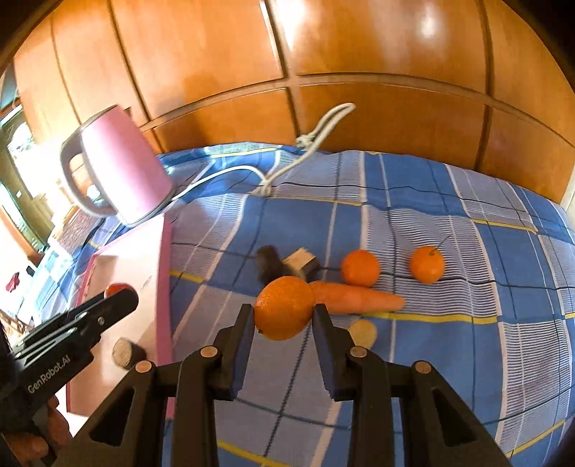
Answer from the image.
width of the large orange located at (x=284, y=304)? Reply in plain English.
Roughly 30 mm.

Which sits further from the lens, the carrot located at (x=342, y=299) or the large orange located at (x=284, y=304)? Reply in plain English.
I think the carrot.

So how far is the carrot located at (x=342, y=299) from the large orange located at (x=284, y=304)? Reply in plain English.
About 88 mm.

